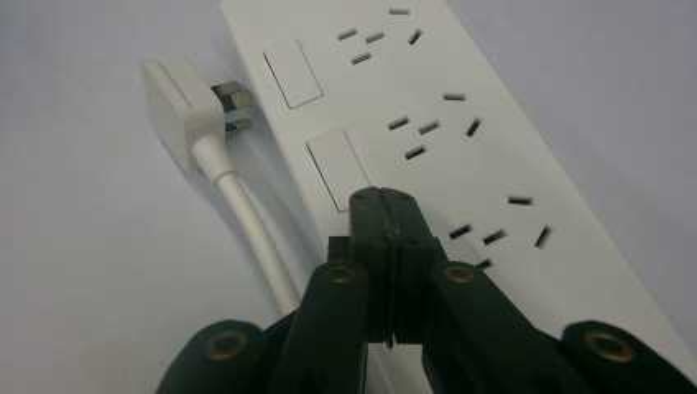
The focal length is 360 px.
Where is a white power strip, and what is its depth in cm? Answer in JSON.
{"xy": [428, 105], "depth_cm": 12.8}
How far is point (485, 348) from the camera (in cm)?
5.0
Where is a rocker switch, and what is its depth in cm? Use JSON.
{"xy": [337, 168], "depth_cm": 12.3}
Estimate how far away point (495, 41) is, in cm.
16.3
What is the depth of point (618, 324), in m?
0.104
